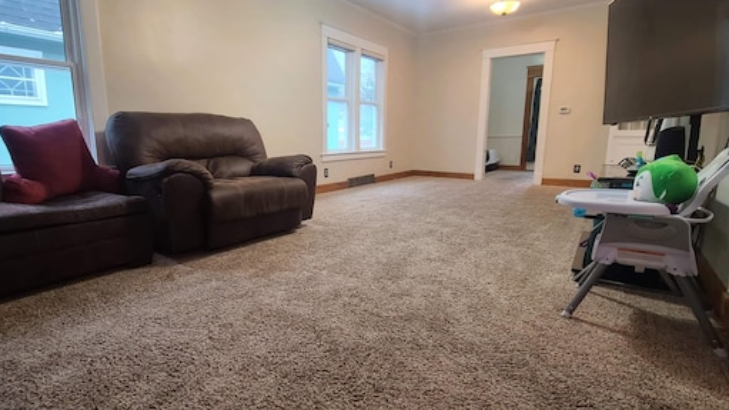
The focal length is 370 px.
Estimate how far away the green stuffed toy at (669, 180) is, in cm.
132.8
